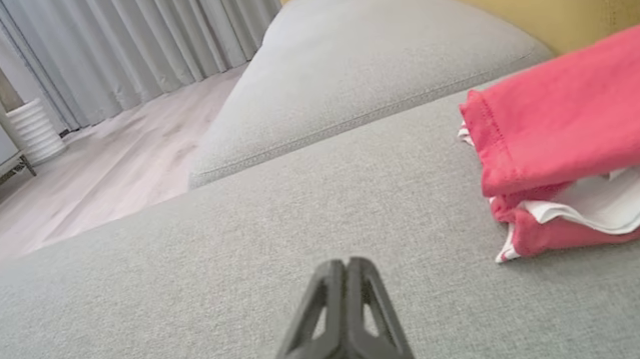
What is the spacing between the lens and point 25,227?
82.37 inches

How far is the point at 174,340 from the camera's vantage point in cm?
27.2

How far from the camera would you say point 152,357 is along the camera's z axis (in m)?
0.267

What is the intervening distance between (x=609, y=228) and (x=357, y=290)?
0.562 ft

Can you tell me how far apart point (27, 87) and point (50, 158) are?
0.787 meters

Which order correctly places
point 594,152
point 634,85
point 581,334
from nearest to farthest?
point 581,334 → point 594,152 → point 634,85

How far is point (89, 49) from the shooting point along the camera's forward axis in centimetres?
379.5

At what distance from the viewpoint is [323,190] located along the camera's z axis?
368mm

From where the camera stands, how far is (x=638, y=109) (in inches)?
9.16

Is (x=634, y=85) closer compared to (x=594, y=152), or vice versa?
(x=594, y=152)

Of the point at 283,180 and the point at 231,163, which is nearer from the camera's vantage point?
the point at 283,180

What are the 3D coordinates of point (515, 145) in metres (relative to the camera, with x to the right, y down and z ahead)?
(0.109, -0.019, 0.274)

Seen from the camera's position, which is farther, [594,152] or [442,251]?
[442,251]

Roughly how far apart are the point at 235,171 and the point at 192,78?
3.383 m

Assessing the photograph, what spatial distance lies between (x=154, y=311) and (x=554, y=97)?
0.885 ft

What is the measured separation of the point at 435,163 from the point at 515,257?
125mm

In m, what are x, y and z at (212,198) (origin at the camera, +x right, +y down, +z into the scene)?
(-0.097, 0.018, 0.451)

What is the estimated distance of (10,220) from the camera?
7.507ft

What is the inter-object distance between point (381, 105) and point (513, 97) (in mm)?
361

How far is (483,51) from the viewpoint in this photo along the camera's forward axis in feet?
2.173

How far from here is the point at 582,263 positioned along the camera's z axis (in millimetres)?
216

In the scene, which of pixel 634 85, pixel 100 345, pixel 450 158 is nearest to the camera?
pixel 634 85

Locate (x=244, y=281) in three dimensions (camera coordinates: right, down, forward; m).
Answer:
(-0.045, 0.062, 0.295)
